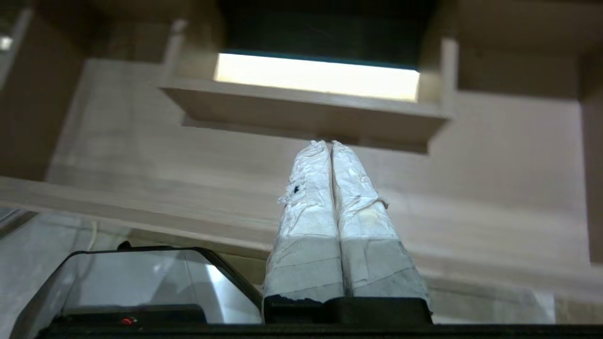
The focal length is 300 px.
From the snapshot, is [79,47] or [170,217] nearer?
[170,217]

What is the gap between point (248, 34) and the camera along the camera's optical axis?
0.612 metres

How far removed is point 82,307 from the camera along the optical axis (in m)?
0.491

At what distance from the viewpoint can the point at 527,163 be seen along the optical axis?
481 mm

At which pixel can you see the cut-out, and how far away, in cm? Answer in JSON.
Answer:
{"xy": [317, 76], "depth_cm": 57.3}

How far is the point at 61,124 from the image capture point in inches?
22.06

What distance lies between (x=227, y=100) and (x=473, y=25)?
1.306 feet

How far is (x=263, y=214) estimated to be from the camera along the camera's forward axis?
1.621ft

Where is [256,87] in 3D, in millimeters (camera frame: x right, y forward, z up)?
(-62, 421, 117)

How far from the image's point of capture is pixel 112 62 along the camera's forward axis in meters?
0.578

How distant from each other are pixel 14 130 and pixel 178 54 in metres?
0.304

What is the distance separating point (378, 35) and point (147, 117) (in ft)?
1.489

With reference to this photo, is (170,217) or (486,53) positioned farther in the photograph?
(486,53)

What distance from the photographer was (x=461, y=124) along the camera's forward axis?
50.3cm

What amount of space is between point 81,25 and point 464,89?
0.716 m

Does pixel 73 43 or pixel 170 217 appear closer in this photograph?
pixel 170 217

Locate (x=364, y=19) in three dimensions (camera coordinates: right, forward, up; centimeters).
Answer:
(12.2, 60.0, 30.1)

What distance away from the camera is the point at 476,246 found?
0.461 m
